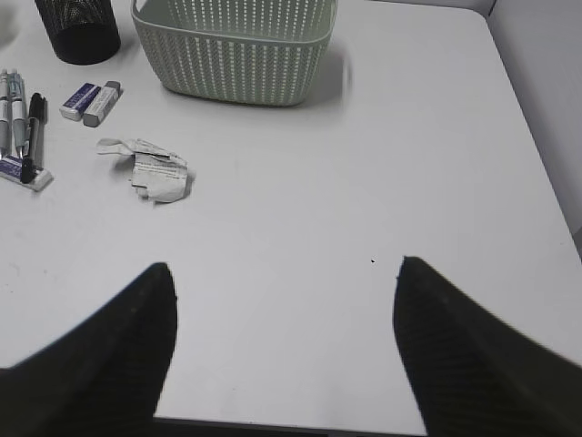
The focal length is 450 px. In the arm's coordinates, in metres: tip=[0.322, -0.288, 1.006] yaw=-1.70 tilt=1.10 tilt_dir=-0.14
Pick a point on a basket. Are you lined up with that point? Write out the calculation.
Basket: at (238, 50)
Spot straight below the gripper: below the picture
Error right in the picture ≈ -0.038 m
Error up in the picture ≈ 0.331 m
Picture right, in the arm's axes = (cos(yaw), sin(yaw)) = (cos(-1.70), sin(-1.70)) = (-0.129, -0.992)
Picture up, in the arm's axes = (-sin(yaw), cos(yaw)) = (0.992, -0.129)
Move = error right × picture right + error up × picture up = -0.038 × (-0.129, -0.992) + 0.331 × (0.992, -0.129) = (0.333, -0.005) m
Target = tip + move = (0.322, -0.288) + (0.333, -0.005) = (0.655, -0.293) m
Distance to move = √(0.333² + (-0.005)²) = 0.333 m
Lined up (within 0.02 m)? 0.333 ≥ 0.02, so no
